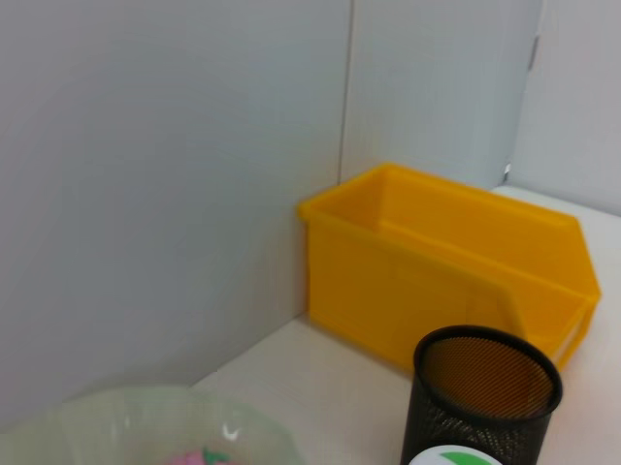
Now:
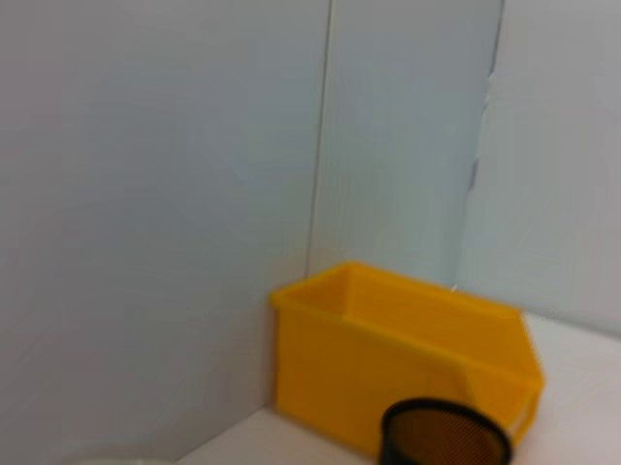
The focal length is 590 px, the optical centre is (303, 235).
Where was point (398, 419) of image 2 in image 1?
[433, 350]
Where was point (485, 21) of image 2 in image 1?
out of view
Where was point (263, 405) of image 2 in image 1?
[296, 315]
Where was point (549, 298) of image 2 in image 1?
[612, 191]
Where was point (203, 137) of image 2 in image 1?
[207, 32]
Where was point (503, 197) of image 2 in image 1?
[567, 77]
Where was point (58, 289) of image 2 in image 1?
[54, 220]
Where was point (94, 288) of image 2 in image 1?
[96, 215]
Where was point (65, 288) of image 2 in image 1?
[62, 218]
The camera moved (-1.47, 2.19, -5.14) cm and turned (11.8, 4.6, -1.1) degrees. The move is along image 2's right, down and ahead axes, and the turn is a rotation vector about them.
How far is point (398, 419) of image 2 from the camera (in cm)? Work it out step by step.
Same point in image 1: (433, 350)
Lens distortion: small
Corrected for the turn = (433, 350) rotated by (-11.8, -4.6, 1.1) degrees = (387, 483)
Shift in y = 483 - 419 = 64 px
Pixels from centre = 483 - 235 = 248 px
Depth = (focal length · move down - pixels from centre · move ahead) / shift = (590 · 2.19 - 248 · (-5.14)) / 64 = (1292.1 - (-1274.72)) / 64 = 2566.82 / 64 = 40.1 cm
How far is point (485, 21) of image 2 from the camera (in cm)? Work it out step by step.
Same point in image 1: out of view, so can't triangulate
Estimated depth ≈ 78.3 cm
